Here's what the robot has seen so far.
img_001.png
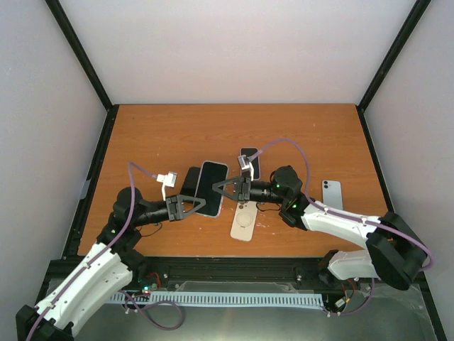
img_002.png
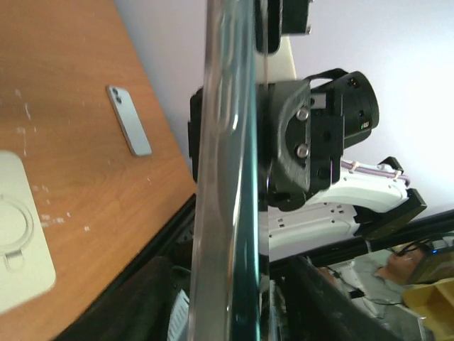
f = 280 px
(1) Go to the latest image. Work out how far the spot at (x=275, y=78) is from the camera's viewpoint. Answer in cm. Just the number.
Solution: 18.9
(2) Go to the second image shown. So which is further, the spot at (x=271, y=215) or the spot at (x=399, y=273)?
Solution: spot at (x=399, y=273)
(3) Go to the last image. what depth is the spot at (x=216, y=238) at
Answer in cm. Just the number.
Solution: 6.8
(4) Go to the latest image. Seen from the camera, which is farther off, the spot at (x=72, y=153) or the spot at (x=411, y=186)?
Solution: spot at (x=411, y=186)
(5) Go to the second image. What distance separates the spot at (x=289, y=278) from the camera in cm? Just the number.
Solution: 8.4
